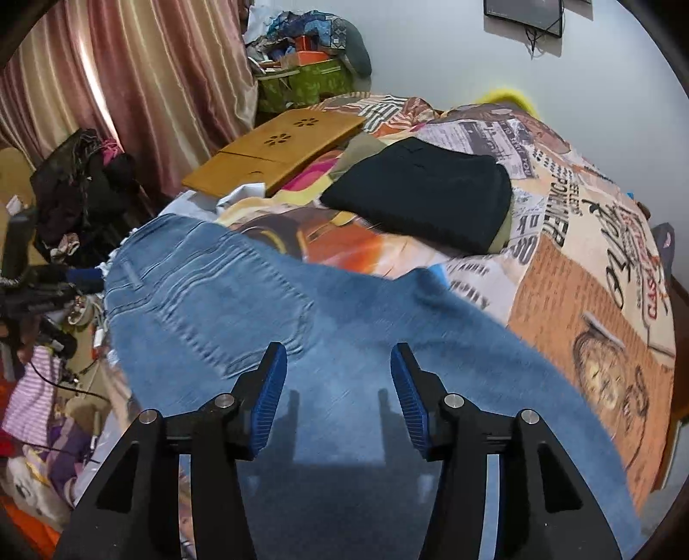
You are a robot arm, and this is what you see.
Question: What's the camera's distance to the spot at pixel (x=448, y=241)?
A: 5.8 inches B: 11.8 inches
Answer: B: 11.8 inches

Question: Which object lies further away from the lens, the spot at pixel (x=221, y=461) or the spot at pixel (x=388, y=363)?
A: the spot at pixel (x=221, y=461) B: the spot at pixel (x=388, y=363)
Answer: B: the spot at pixel (x=388, y=363)

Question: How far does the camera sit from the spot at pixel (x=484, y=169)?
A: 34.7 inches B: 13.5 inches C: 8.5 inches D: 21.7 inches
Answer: B: 13.5 inches

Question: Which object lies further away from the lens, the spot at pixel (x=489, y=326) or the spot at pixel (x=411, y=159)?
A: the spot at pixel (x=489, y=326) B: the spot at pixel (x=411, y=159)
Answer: B: the spot at pixel (x=411, y=159)

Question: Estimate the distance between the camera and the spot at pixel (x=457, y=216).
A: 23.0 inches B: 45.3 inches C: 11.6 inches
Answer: C: 11.6 inches

